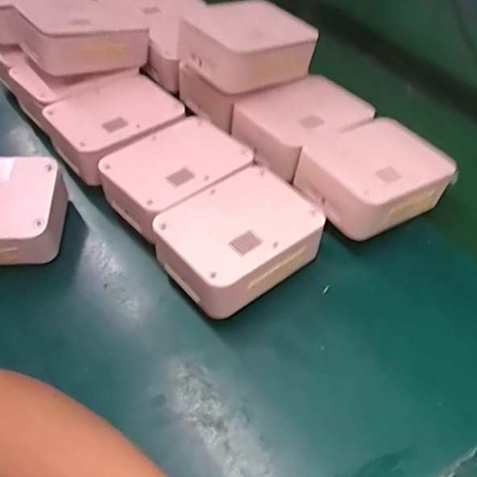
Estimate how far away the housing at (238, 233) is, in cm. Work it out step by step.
Edges: (173, 280), (300, 194)
True size ≈ 13.8 cm
Size in the image = √((300 - 173)² + (280 - 194)²) = 153 px
Focal length ≈ 500 px
Distance from the camera = focal length · true size / size in the image = 500 · 13.8 / 153 = 45.1 cm
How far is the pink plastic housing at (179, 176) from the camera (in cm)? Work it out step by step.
Edges: (115, 210), (217, 127)
True size ≈ 13.1 cm
Size in the image = √((217 - 115)² + (210 - 127)²) = 132 px
Distance from the camera = focal length · true size / size in the image = 500 · 13.1 / 132 = 49.6 cm
